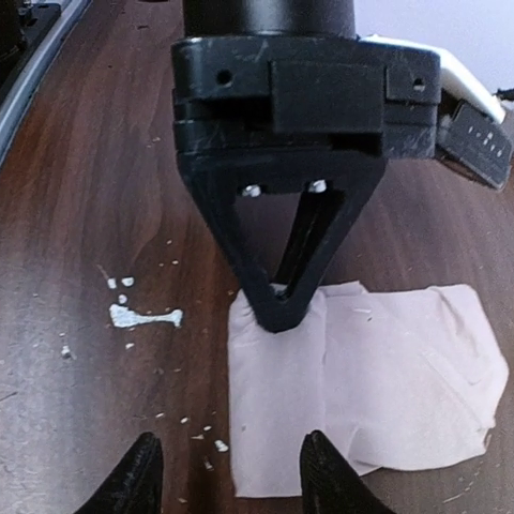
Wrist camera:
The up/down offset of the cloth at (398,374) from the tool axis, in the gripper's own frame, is 37 millimeters down.
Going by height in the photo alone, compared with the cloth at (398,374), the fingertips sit lower.
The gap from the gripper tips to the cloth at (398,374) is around 117 millimeters.
